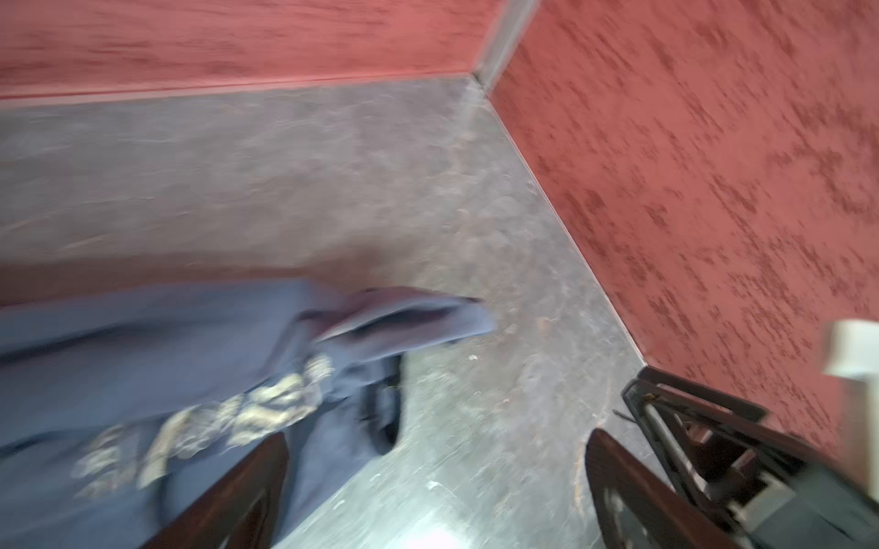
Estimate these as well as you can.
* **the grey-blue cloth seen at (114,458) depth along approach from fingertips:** 4 in
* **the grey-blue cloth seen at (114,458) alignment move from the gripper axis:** Left by 10 in and down by 6 in
